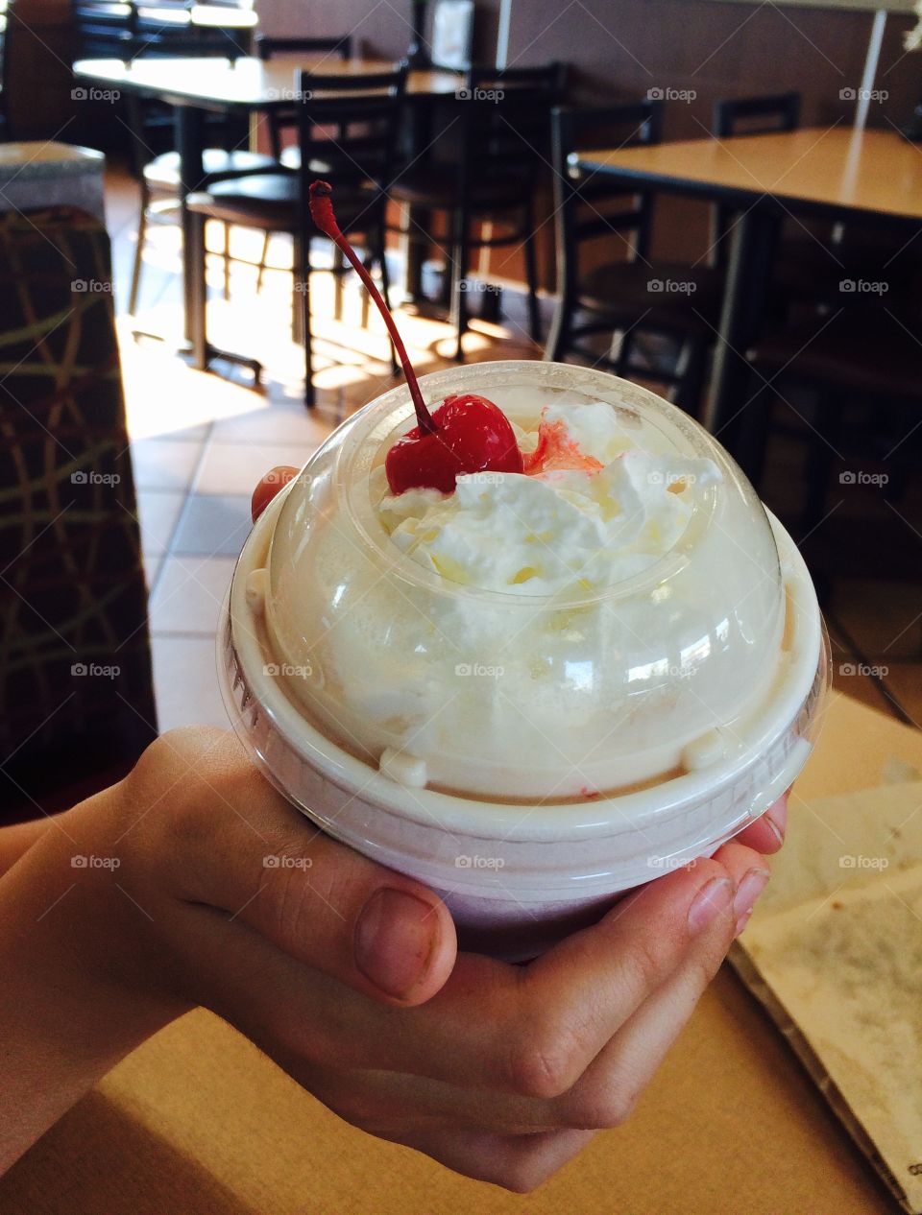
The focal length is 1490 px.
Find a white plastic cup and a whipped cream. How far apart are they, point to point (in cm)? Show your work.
White plastic cup: pixel (529, 835), depth ≈ 23.9 cm
Whipped cream: pixel (552, 510), depth ≈ 24.7 cm
Offset in the image plane ≈ 5.3 cm
Depth offset = 24.7 - 23.9 = 0.8 cm
Straight-line distance = √(offset in the image plane² + depth offset²) = √(5.3² + 0.8²) = 5.4 cm
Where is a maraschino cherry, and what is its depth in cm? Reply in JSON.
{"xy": [437, 429], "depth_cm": 26.1}
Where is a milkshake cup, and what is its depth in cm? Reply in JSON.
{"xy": [524, 654], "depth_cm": 23.9}
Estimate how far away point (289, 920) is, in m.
0.254
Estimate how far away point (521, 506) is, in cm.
24.8
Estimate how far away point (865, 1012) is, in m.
0.301
